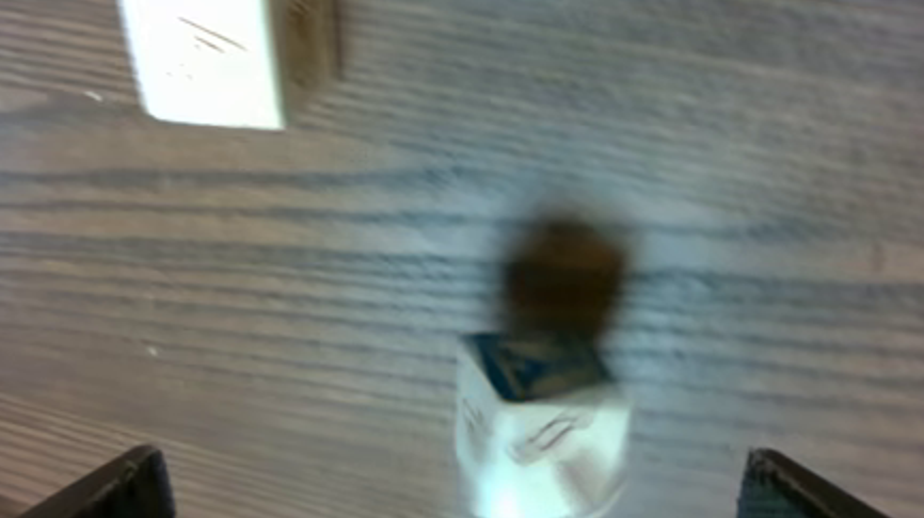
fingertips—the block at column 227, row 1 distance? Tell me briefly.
The distance separating the block at column 227, row 1 from the fingertips is 8.9 cm.
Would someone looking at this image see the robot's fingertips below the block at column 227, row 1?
Yes.
